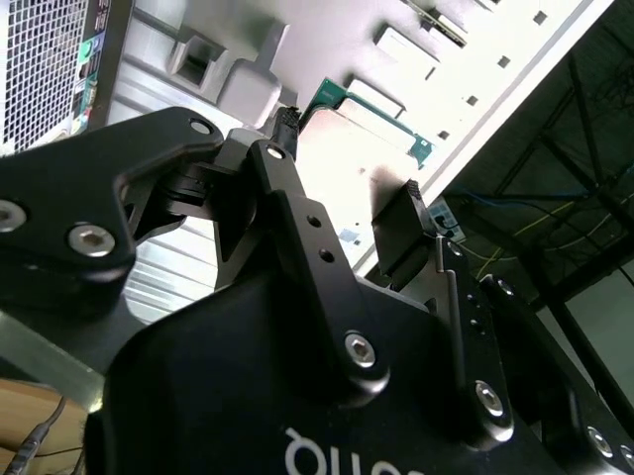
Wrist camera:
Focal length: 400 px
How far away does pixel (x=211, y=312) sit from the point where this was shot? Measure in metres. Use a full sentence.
The z-distance from the camera to pixel (x=211, y=312) is 0.069m.

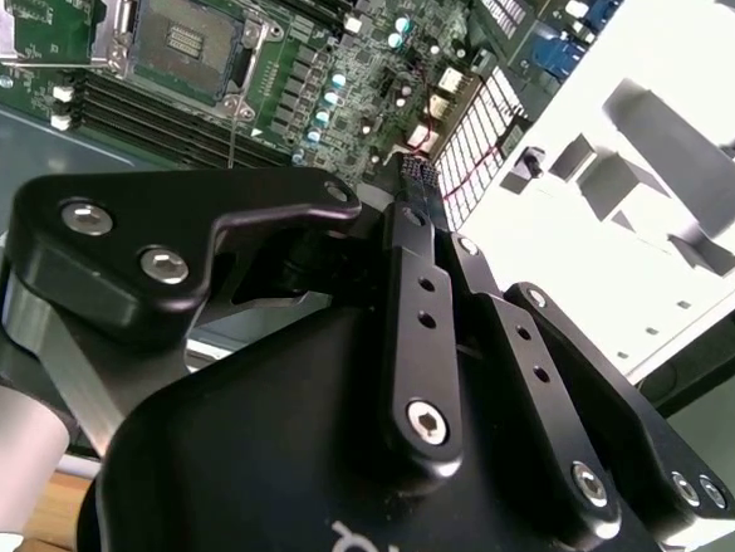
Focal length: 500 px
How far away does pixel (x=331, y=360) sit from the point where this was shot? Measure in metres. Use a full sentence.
The z-distance from the camera to pixel (x=331, y=360) is 0.082m.

